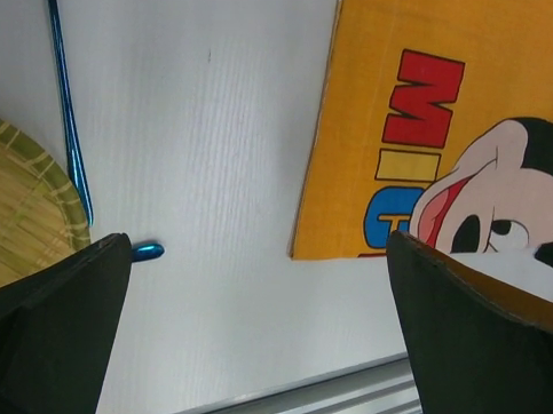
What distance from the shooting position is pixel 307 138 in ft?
1.09

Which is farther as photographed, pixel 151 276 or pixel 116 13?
pixel 151 276

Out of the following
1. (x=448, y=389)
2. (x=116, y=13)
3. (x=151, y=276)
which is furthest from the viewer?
(x=151, y=276)

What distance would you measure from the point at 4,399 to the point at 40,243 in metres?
0.20

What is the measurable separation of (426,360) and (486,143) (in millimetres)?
368

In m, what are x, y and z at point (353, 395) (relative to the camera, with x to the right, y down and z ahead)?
(0.077, 0.189, 0.461)

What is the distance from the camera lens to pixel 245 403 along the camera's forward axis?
391mm

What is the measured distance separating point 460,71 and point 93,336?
371mm

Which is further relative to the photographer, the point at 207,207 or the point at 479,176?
the point at 479,176

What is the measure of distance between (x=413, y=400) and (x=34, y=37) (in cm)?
50.9

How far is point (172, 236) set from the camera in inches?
11.98

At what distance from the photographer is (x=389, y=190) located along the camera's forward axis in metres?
0.39

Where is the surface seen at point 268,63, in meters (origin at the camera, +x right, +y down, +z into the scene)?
(-0.005, -0.097, 0.297)

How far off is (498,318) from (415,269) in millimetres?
42

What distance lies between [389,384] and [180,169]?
0.34m

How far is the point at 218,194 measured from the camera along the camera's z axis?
1.021 ft

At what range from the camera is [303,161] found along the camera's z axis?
33.7cm

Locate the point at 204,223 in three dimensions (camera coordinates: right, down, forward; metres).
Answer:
(-0.051, 0.011, 0.313)

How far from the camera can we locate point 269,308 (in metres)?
0.37

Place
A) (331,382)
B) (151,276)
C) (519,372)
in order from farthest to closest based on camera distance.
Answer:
(331,382)
(151,276)
(519,372)

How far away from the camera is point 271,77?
0.30 m

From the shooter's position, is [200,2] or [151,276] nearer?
[200,2]

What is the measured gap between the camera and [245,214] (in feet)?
1.07
